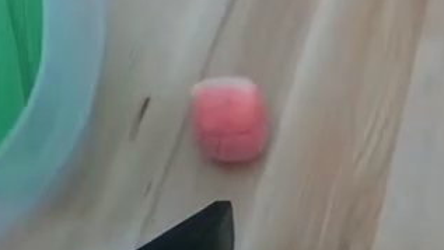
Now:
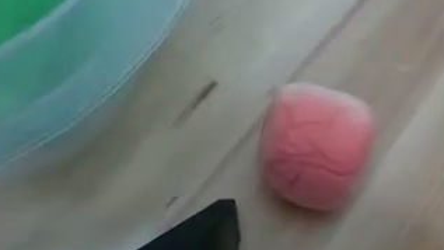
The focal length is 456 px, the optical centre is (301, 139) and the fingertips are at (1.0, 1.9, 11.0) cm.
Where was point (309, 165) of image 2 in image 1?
[224, 135]
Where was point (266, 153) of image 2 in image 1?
[198, 135]
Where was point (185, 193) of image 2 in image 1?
[154, 179]
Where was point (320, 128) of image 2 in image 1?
[223, 108]
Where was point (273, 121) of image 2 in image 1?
[193, 113]
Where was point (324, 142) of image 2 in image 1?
[229, 117]
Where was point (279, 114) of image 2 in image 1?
[195, 108]
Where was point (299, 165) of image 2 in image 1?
[217, 137]
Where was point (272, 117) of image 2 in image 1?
[192, 110]
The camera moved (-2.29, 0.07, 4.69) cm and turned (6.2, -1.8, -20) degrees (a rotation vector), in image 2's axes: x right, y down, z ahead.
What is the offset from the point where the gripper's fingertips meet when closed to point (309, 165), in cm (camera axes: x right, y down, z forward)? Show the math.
Match in image 1: (224, 135)
Lens distortion: small
Without the rotation = (224, 135) rotated by (-6.2, 1.8, 20) degrees = (236, 160)
Disparity in x = 236 - 309 = -73 px
Pixels from centre = 236 - 301 = -65 px
Depth = (focal length * move right - pixels from centre * move ahead) / disparity = (456 * (-2.29) - (-65) * 4.69) / (-73) = (-1044.24 - (-304.85)) / (-73) = -739.39 / (-73) = 10.1 cm
Right of the camera = (x - centre x) * depth / focal length = (309 - 301) * 10.1 / 456 = 0.2 cm
Down from the camera = (y - centre y) * depth / focal length = (165 - 139) * 10.1 / 456 = 0.6 cm
From the fingertips = (right, down, depth) - fingertips = (0.2, 0.6, 10.1) - (1.0, 1.9, 11.0) = (-0.8, -1.3, -0.9) cm
Is that point where the fingertips would close? maybe
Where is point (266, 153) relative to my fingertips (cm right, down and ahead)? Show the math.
Match in image 1: (198, 135)
Lens distortion: small
Without the rotation = (198, 135) rotated by (-6.2, 1.8, 20) degrees = (212, 151)
Disparity in x = 212 - 266 = -54 px
Pixels from centre = 212 - 301 = -89 px
Depth = (focal length * move right - pixels from centre * move ahead) / disparity = (456 * (-2.29) - (-89) * 4.69) / (-54) = (-1044.24 - (-417.41)) / (-54) = -626.83 / (-54) = 11.6 cm
Right of the camera = (x - centre x) * depth / focal length = (266 - 301) * 11.6 / 456 = -0.9 cm
Down from the camera = (y - centre y) * depth / focal length = (153 - 139) * 11.6 / 456 = 0.4 cm
From the fingertips = (right, down, depth) - fingertips = (-0.9, 0.4, 11.6) - (1.0, 1.9, 11.0) = (-1.9, -1.5, 0.6) cm
Is that point where the fingertips would close? maybe
